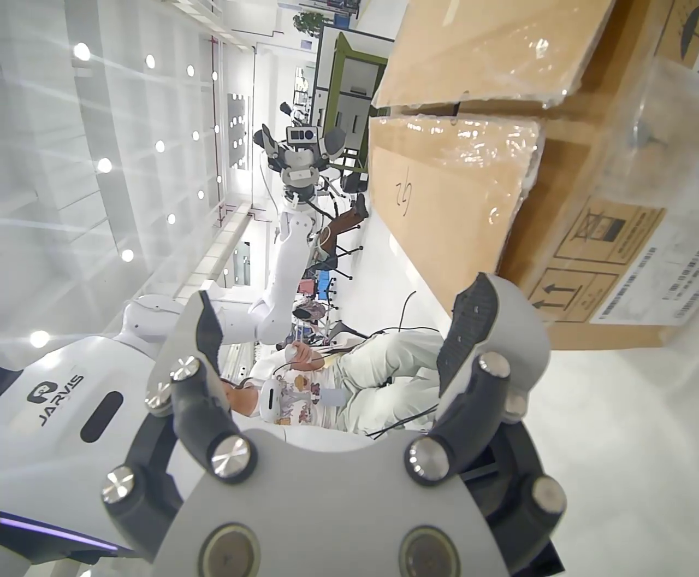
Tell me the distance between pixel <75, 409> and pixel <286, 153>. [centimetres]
49.0
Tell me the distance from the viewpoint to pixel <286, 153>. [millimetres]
476
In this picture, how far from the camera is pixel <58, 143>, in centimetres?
323.7
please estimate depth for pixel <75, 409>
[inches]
11.9
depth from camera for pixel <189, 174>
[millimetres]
5837
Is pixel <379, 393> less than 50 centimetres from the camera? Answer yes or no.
No
